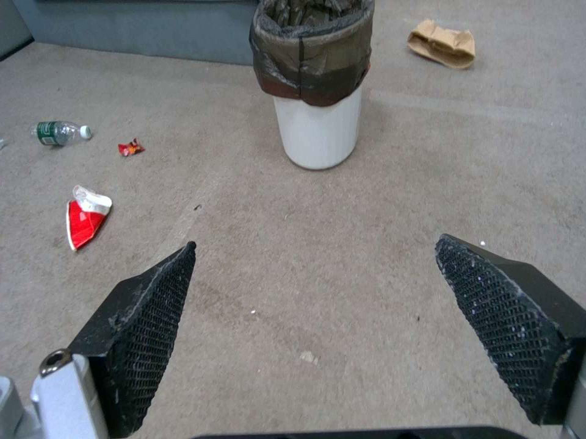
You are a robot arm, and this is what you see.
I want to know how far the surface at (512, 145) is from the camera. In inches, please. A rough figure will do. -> 27 inches.
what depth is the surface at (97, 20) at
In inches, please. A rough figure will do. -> 49 inches.
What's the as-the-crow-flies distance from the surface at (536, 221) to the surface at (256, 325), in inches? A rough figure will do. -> 22 inches.
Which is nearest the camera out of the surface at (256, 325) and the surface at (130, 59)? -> The surface at (256, 325).
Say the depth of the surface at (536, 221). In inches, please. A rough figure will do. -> 22 inches.
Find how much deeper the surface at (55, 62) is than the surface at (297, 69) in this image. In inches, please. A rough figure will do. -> 28 inches.
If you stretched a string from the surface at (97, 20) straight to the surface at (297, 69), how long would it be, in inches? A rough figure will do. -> 46 inches.
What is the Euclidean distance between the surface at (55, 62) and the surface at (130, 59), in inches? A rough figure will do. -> 15 inches.
